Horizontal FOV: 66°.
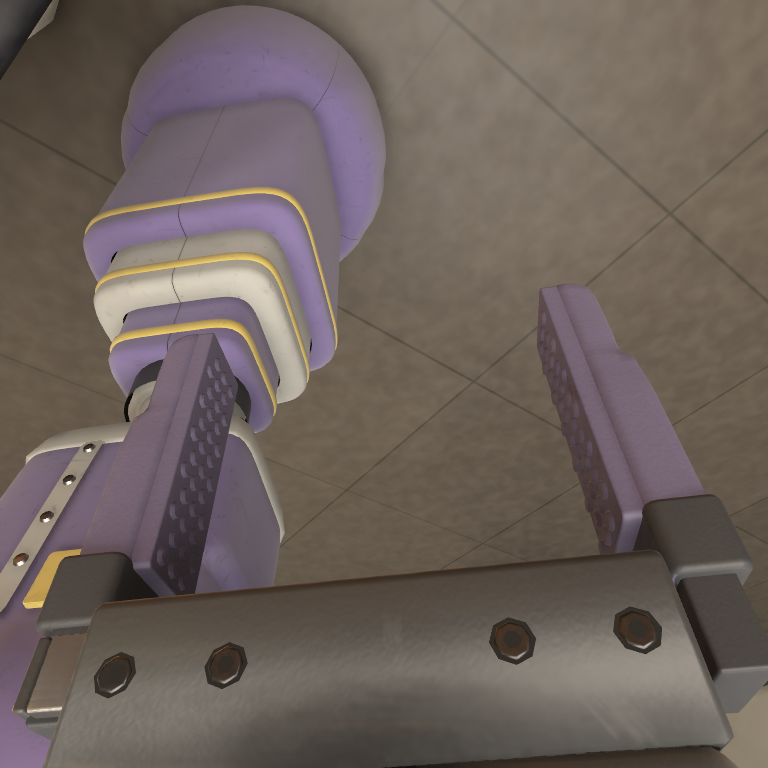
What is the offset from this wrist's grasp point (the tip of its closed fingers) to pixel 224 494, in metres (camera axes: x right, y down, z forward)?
(-0.114, 0.089, 0.293)

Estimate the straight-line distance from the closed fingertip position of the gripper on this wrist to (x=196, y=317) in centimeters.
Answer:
50.3

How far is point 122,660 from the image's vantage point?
0.067 metres

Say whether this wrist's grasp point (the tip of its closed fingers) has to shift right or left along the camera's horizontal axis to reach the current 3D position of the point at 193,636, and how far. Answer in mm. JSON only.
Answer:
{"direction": "left", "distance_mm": 21}

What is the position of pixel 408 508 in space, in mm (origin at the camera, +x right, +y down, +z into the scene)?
(82, 418, 1974)

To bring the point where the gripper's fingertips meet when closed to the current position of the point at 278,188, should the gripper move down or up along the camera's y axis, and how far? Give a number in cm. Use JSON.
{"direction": "up", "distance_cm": 20.8}

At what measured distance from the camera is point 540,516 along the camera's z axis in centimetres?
203.3

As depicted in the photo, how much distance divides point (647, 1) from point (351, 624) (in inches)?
46.24

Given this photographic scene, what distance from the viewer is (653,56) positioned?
1.007 metres

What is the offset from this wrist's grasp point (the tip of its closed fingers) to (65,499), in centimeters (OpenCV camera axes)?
(-22.7, 9.3, 29.2)

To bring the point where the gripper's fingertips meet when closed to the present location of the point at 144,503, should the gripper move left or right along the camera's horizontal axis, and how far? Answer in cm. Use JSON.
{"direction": "left", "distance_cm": 3.8}

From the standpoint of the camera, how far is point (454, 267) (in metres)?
1.299

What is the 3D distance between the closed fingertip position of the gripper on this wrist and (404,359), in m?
1.363

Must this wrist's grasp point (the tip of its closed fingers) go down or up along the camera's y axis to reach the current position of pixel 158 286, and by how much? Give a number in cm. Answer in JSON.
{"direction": "up", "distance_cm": 9.0}

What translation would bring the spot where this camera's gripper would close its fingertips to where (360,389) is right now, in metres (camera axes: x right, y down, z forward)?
(-0.061, 0.025, 1.433)

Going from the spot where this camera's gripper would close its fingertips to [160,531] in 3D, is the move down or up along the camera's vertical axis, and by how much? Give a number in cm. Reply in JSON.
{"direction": "down", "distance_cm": 3.3}

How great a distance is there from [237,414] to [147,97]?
553mm

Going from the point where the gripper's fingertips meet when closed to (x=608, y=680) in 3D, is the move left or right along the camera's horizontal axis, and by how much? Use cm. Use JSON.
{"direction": "right", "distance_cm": 2.3}

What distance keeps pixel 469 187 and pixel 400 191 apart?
13.7 cm

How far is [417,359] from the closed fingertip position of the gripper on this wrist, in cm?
136.6
